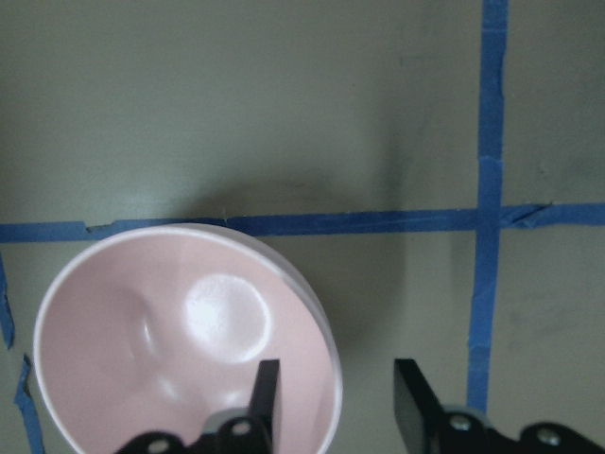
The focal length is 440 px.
distance camera the spot at [72, 202]
~209 millimeters
How far away does the spot at [100, 301] sit from the point where this was shot?
~188 millimeters
What depth does the camera see the spot at [579, 318] at?
~197 millimeters
What's the distance to the spot at [90, 76] from the camera position?
~193 millimeters
Tell me the distance from the viewpoint to the spot at [446, 361].
~209 millimeters
Camera distance of the spot at [561, 300]?
~196 millimeters
depth from camera for the spot at [205, 295]
~212 millimeters
